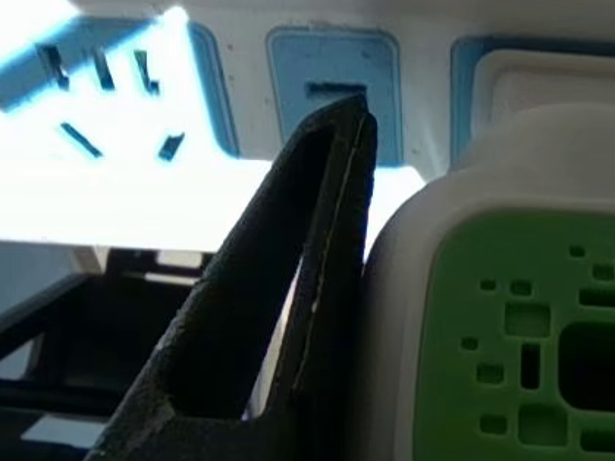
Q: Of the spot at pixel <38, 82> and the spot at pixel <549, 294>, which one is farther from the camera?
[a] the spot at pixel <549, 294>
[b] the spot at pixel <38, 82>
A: b
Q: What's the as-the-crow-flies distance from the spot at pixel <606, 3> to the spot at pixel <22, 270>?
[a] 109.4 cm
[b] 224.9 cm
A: a
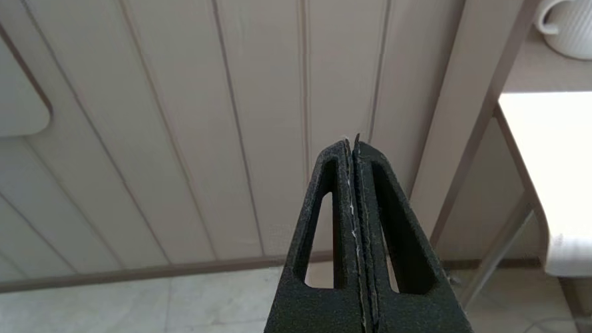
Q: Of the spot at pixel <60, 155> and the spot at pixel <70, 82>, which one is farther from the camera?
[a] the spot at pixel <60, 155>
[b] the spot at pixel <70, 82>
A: a
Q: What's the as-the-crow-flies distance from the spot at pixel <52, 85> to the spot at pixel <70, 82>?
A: 2.9 cm.
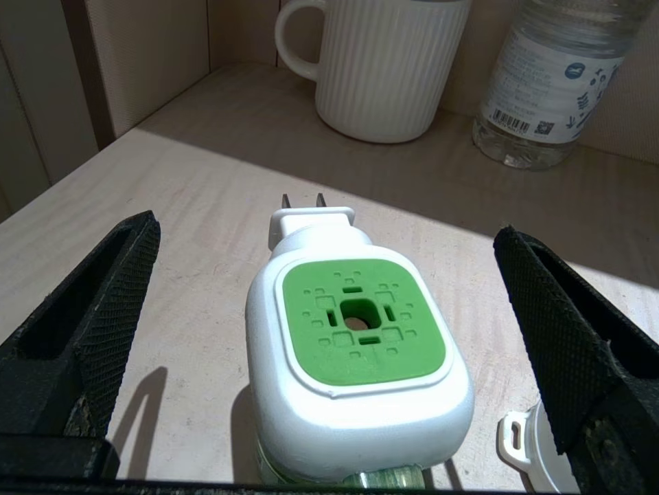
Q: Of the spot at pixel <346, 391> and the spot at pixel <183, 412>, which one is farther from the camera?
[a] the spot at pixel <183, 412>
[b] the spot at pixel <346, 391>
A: a
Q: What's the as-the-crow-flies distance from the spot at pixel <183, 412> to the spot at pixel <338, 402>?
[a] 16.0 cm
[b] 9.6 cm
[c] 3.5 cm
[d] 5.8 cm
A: b
